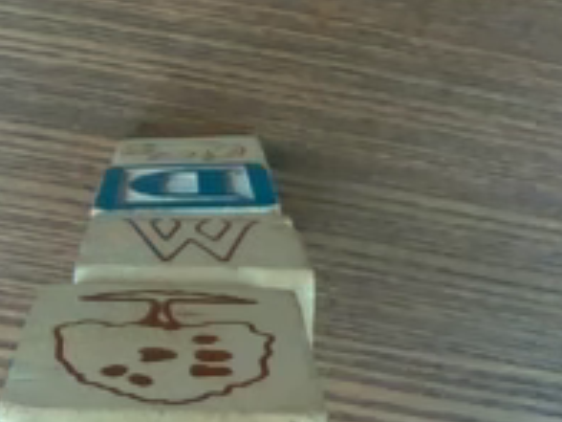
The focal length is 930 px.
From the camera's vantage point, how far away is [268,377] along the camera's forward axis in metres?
0.094

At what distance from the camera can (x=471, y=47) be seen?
203 mm

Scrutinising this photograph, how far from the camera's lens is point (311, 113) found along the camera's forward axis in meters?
0.203

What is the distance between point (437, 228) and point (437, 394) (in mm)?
40

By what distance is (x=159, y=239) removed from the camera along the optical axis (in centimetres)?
12.7

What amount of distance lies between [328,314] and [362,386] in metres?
0.020

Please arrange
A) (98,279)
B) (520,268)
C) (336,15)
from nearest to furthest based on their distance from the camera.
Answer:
(98,279) → (336,15) → (520,268)

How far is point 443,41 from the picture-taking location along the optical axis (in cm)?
20.2

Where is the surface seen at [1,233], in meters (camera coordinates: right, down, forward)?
(-0.063, 0.005, 0.204)

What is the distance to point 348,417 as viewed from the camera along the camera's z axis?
225mm

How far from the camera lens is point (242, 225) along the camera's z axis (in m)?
0.135

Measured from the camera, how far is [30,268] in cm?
20.7

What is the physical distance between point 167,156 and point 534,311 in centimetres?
9.5

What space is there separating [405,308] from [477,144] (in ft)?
0.132

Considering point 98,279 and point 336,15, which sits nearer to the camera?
point 98,279

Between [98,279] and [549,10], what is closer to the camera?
[98,279]

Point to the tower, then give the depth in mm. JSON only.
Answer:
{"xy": [176, 239], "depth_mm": 127}

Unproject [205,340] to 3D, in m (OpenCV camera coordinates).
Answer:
(-0.008, 0.013, 0.099)
